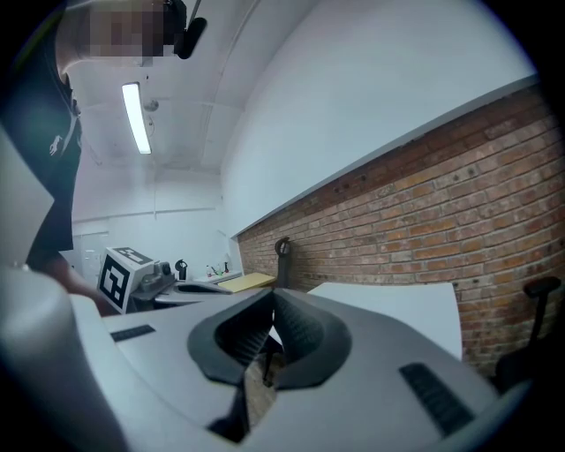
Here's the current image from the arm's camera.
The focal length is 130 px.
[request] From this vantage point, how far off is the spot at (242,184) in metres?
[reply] 1.75 m.
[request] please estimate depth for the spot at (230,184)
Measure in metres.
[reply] 2.19 m.
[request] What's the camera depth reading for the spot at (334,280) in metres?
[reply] 0.89 m.
